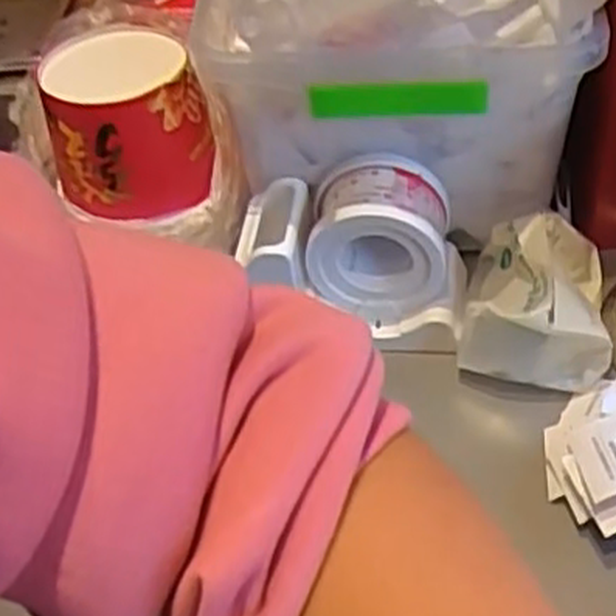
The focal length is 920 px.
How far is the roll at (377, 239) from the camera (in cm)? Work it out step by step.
Endpoints: (377, 155), (377, 324)
Actual size ≈ 11.5 cm
Size in pixels = 324 - 155 = 169 px
Distance from the camera = focal length × actual size / size in pixels = 920 × 11.5 / 169 = 62.6 cm
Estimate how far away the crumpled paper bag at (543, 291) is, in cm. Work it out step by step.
Endpoints: (548, 211), (548, 389)
Actual size ≈ 11.9 cm
Size in pixels = 389 - 211 = 178 px
Distance from the camera = focal length × actual size / size in pixels = 920 × 11.9 / 178 = 61.5 cm
